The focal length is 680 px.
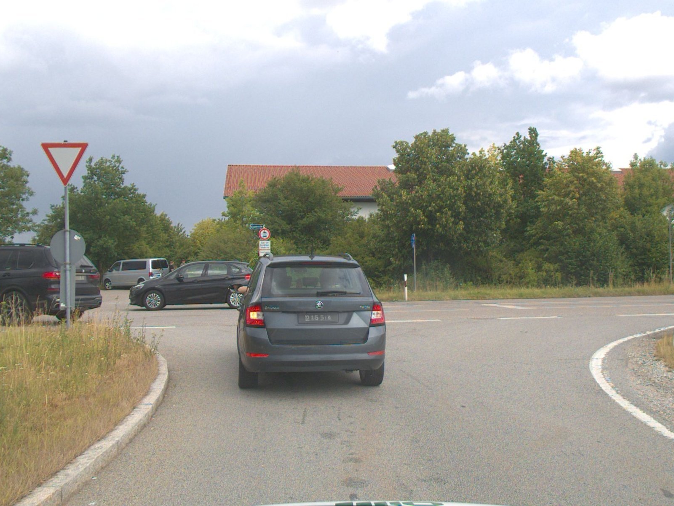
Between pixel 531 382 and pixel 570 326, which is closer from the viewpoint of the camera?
pixel 531 382

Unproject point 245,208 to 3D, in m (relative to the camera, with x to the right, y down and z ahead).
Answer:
(-6.20, -2.91, 46.43)

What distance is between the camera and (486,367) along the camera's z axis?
9135mm

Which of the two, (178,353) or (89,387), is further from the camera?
(178,353)

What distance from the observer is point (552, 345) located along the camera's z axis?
11.0m

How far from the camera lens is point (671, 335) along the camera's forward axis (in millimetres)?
11034

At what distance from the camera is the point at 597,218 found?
3838cm

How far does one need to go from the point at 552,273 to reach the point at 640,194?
1039 cm

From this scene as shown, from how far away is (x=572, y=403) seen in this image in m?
7.10

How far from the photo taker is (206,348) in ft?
36.6

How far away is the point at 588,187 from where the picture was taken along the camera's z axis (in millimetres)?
37643

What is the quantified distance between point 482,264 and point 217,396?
3390 cm

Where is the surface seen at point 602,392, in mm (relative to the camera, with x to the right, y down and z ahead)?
(2950, 1479, 7495)

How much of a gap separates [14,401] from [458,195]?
30001 millimetres

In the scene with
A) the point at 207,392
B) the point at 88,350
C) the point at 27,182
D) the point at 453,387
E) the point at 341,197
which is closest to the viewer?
the point at 207,392

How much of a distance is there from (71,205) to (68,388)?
47.1 m

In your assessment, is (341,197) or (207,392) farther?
(341,197)

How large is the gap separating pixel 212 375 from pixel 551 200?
33.0 metres

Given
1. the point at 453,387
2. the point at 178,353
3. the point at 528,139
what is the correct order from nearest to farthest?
the point at 453,387 < the point at 178,353 < the point at 528,139

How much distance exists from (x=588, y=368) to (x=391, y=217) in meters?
26.2

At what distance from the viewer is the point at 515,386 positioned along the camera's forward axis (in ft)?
25.6

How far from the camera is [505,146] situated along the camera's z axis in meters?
43.8

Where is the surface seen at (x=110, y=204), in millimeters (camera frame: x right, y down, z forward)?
(-16573, -3376, 50084)
